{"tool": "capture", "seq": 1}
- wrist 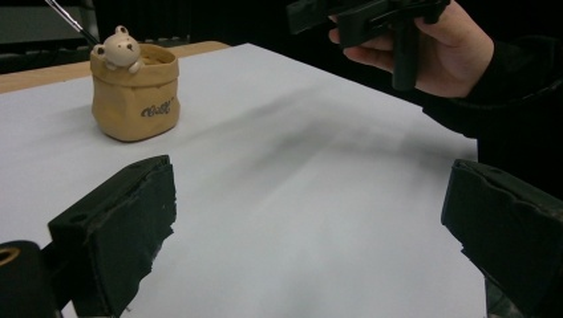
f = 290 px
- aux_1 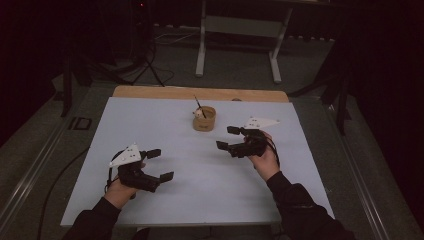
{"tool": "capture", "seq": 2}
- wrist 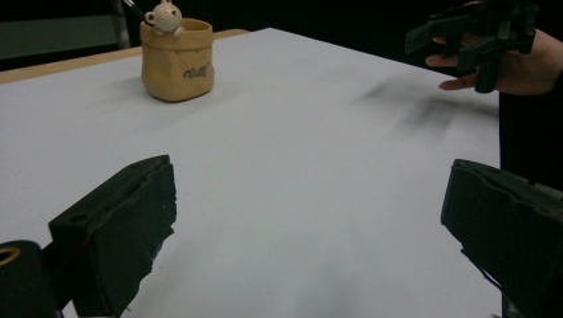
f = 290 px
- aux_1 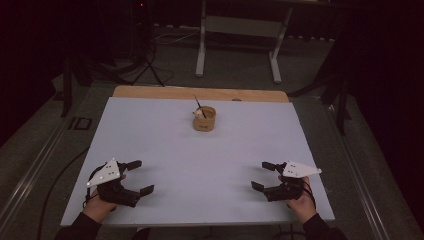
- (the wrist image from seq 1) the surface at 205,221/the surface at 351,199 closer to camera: the surface at 205,221
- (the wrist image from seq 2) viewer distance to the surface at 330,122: 13.4 inches
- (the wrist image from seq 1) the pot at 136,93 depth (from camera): 10.4 inches
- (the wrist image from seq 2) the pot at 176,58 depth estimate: 12.1 inches
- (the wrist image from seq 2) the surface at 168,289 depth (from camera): 6.2 inches
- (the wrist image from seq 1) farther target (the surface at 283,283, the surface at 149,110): the surface at 149,110
